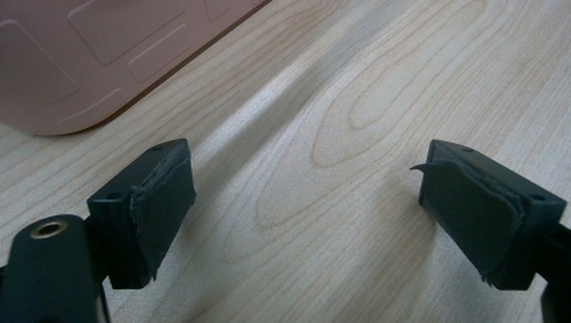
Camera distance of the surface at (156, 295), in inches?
4 in

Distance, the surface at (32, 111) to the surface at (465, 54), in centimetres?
19 cm

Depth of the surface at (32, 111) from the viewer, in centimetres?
11 cm

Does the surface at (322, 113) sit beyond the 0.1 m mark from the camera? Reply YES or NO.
YES

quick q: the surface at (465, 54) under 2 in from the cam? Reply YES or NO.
NO

